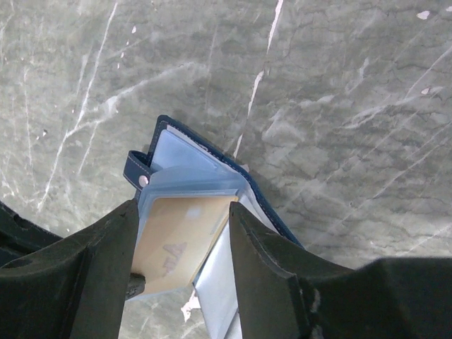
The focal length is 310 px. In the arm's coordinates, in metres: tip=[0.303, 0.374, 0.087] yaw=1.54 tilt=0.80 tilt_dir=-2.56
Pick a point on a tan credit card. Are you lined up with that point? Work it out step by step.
Tan credit card: pixel (187, 219)
Where the gripper would land if it went straight down: (203, 194)
Offset right in the picture ~ -0.011 m
Offset up in the picture ~ -0.016 m
Picture right, in the arm's axes = (cos(yaw), sin(yaw)) = (cos(1.54), sin(1.54)) = (0.031, 1.000)
Picture up, in the arm's axes = (-sin(yaw), cos(yaw)) = (-1.000, 0.031)
Move = offset right * picture right + offset up * picture up = -0.011 * (0.031, 1.000) + (-0.016) * (-1.000, 0.031) = (0.016, -0.011) m
Goal = tip + move = (0.303, 0.374) + (0.016, -0.011) = (0.319, 0.363) m
Distance to move = sqrt(0.016**2 + (-0.011)**2) = 0.019 m
Lined up (within 0.02 m)? 0.019 < 0.02, so yes
